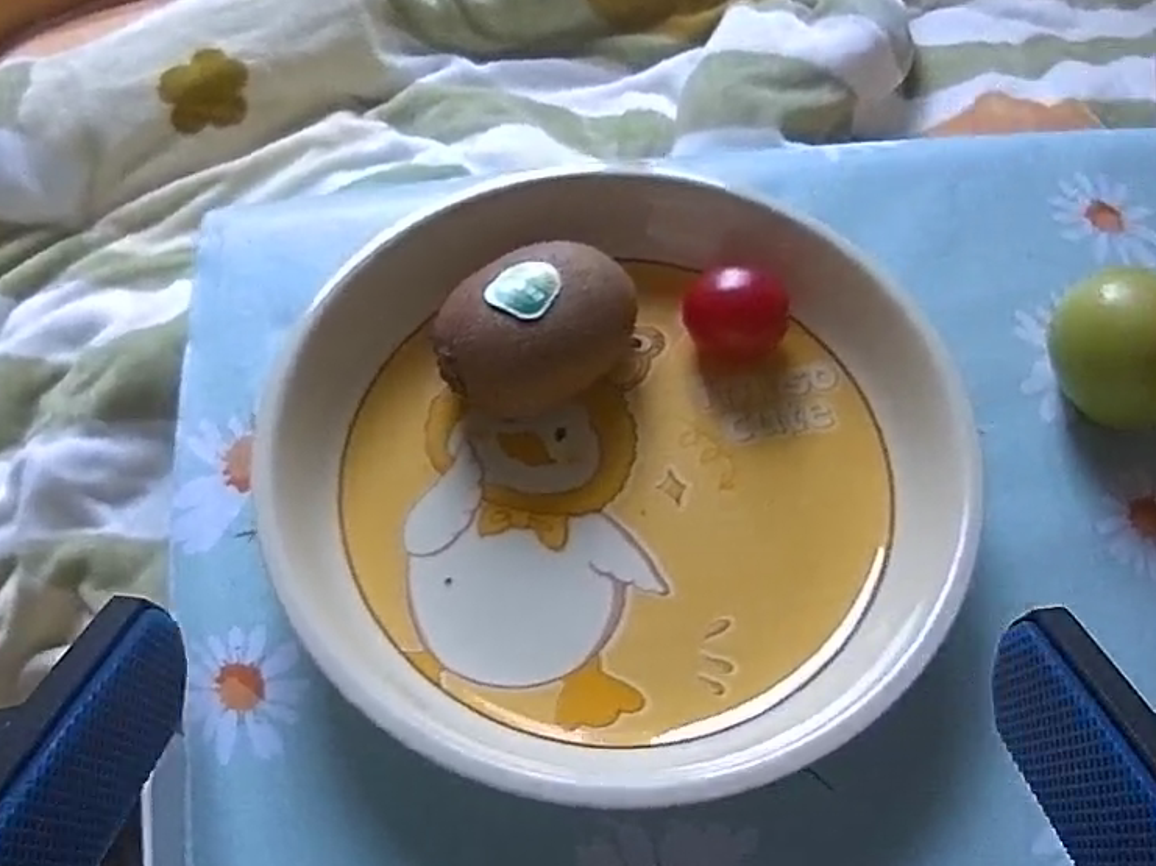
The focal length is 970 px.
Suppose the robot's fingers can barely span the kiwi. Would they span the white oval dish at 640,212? no
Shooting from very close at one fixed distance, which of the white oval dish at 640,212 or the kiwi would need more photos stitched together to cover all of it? the white oval dish
